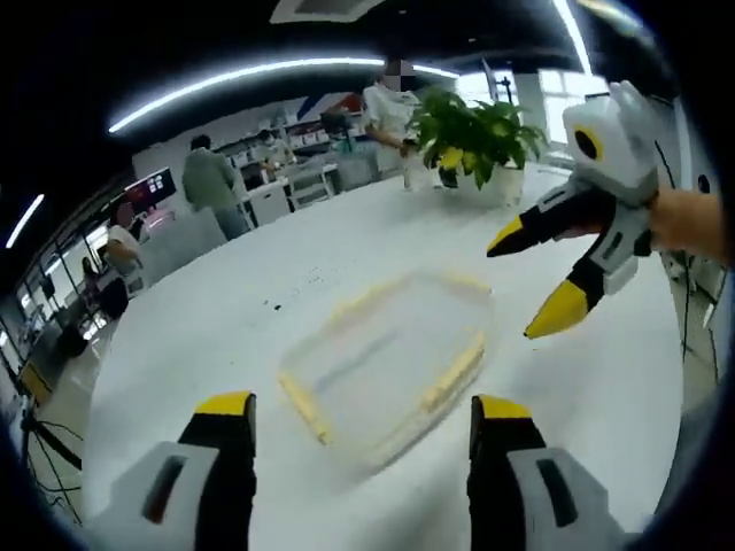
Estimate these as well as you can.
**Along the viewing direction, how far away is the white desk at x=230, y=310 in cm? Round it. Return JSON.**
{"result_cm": 40}

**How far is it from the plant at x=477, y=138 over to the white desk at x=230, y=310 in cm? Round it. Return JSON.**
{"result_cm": 64}

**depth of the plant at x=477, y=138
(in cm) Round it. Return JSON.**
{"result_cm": 44}

